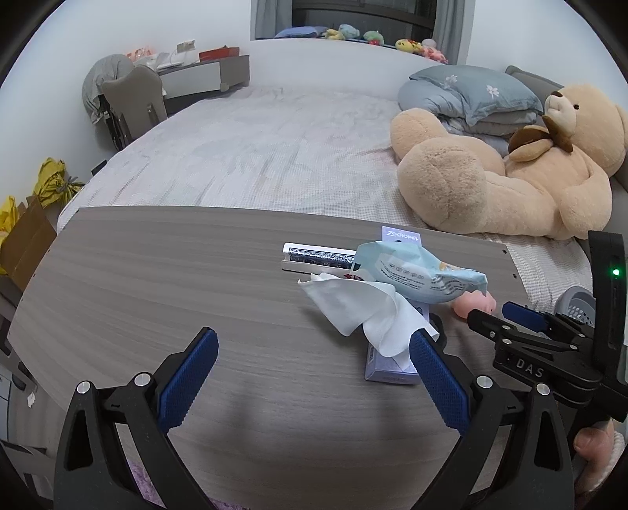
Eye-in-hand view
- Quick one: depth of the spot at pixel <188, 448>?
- 12.4 cm
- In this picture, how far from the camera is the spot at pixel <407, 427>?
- 14.7 cm
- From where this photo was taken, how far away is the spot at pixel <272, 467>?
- 12.5 cm
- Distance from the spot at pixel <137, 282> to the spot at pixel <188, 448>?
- 18.3 cm
